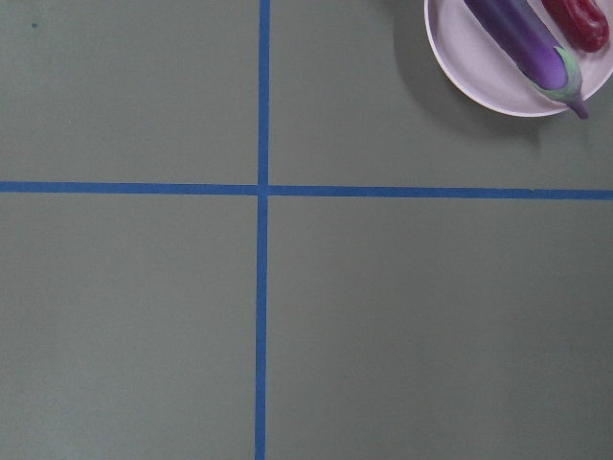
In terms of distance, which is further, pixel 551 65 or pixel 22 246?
pixel 22 246

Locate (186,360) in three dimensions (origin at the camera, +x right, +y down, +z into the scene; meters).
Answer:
(-0.116, 0.125, 0.430)

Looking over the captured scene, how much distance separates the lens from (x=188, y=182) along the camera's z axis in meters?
0.427

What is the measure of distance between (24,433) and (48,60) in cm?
35.6

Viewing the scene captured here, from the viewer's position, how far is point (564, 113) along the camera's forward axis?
444mm

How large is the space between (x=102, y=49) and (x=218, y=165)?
154mm

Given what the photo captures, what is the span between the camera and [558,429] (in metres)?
0.451

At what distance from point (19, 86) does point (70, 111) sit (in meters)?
0.052

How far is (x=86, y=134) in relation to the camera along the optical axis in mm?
421

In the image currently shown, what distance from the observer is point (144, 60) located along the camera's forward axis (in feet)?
1.384

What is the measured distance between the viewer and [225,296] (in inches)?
16.96

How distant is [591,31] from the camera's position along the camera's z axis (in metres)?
0.413

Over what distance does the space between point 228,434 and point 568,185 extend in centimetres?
41.9

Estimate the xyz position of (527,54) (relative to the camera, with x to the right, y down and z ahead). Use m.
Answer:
(0.195, -0.157, 0.393)

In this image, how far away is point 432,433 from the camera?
445mm

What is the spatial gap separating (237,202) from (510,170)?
273 mm

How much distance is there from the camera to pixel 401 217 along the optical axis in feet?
1.437

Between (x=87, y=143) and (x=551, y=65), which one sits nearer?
(x=551, y=65)

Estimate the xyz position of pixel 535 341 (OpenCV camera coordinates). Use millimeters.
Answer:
(232, 111, 448)

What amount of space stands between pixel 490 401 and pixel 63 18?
558 millimetres
